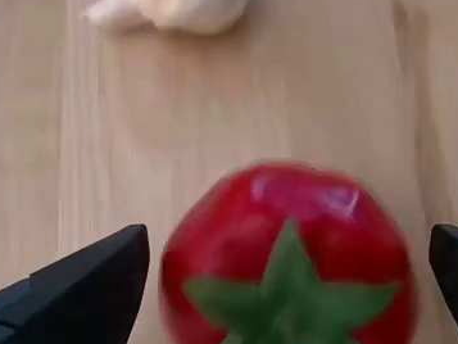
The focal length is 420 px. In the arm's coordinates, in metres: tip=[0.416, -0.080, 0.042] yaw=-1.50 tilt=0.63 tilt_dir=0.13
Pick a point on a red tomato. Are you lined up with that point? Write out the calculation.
Red tomato: at (286, 280)
Spot straight below the gripper: (292, 251)
Offset right in the image ≈ -0.003 m
Offset up in the image ≈ -0.009 m
Image right, in the arm's axes = (cos(yaw), sin(yaw)) = (cos(-1.50), sin(-1.50)) = (0.071, -0.997)
Image up, in the arm's axes = (-sin(yaw), cos(yaw)) = (0.997, 0.071)
Move = offset right · image right + offset up · image up = -0.003 · (0.071, -0.997) + (-0.009) · (0.997, 0.071) = (-0.009, 0.002) m
New position = tip + move = (0.416, -0.080) + (-0.009, 0.002) = (0.407, -0.078) m
Distance to move = √((-0.009)² + 0.002²) = 0.009 m
Lined up (within 0.02 m)? 0.009 < 0.02, so yes
